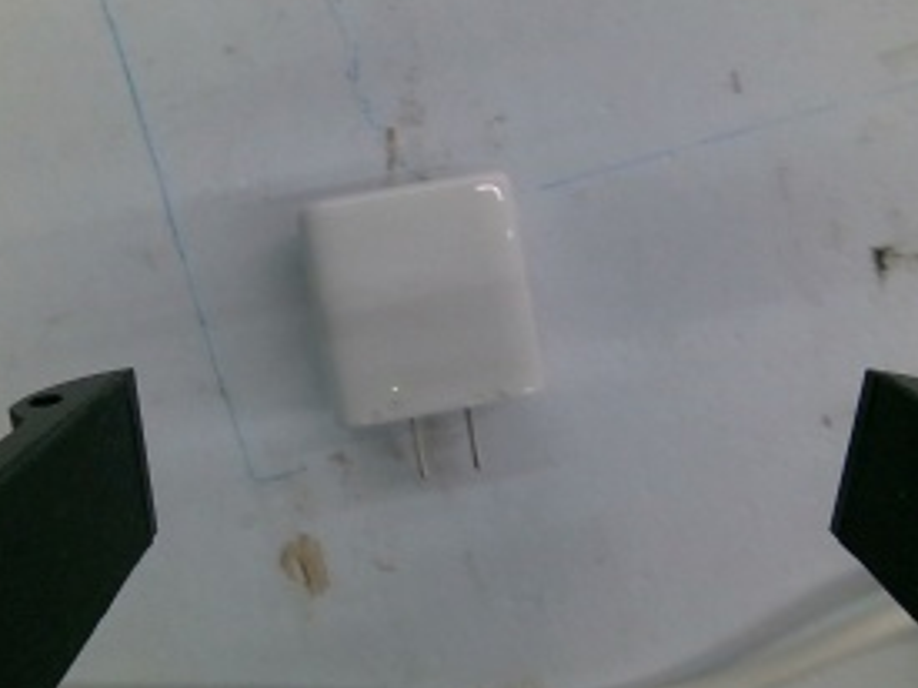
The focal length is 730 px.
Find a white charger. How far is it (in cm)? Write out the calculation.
Position in the image: (422, 298)
Opposite edges: (401, 186), (444, 412)
Size in pixels = sqrt((444 - 401)^2 + (412 - 186)^2) = 230 px
Physical size: about 4.8 cm
Depth = focal length * physical size / size in pixels = 730 * 4.8 / 230 = 15.2 cm
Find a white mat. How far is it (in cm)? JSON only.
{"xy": [719, 138], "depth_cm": 17.9}
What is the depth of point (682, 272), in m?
0.181
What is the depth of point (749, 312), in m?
0.182
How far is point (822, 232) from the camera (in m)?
0.181
